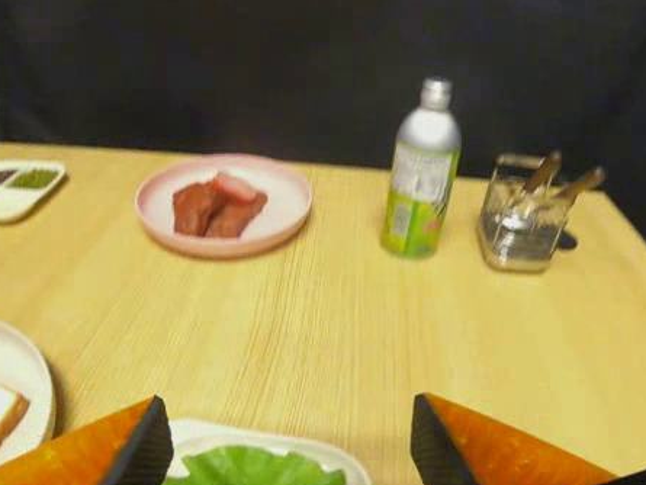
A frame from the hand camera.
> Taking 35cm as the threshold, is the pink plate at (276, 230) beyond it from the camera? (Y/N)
Y
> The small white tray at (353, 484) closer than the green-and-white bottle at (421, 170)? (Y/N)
Y
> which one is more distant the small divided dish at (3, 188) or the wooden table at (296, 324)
the small divided dish
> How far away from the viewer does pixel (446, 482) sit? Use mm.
110mm
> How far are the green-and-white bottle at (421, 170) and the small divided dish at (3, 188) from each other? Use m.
0.51m
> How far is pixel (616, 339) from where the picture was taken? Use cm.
35cm
